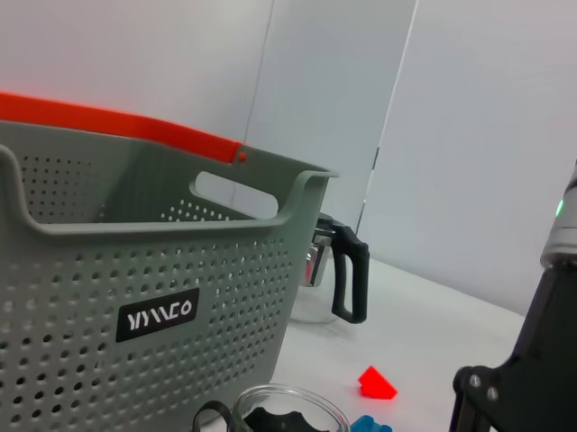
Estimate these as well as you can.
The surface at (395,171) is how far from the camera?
Maybe 1022 mm.
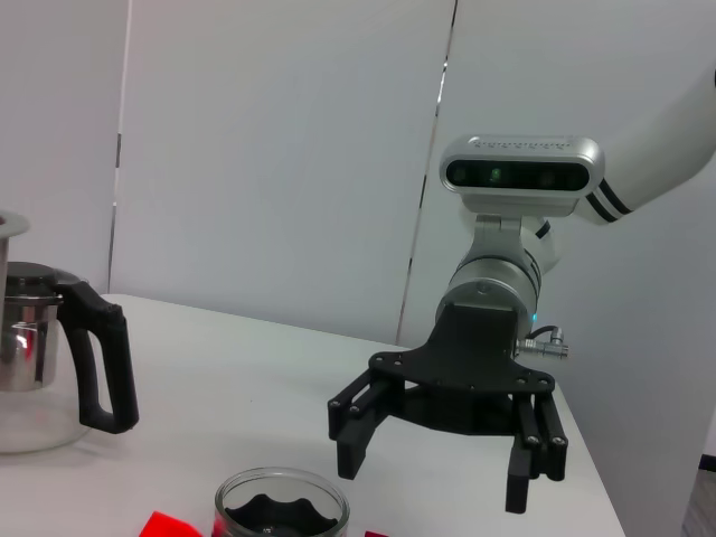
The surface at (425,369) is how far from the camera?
Maybe 369 mm.
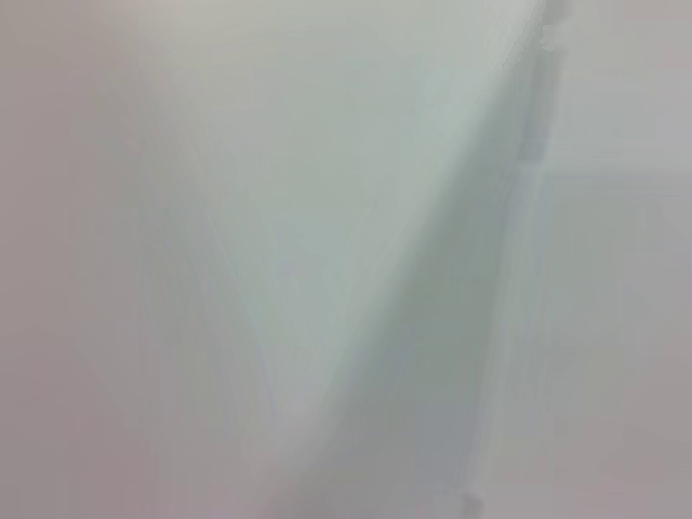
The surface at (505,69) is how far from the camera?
Maybe 783 mm.
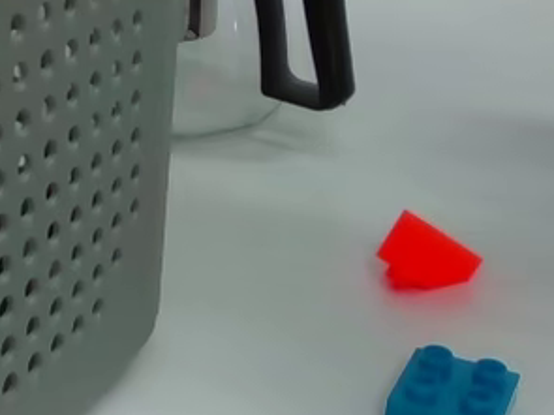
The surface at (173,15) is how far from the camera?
Maybe 301 mm.
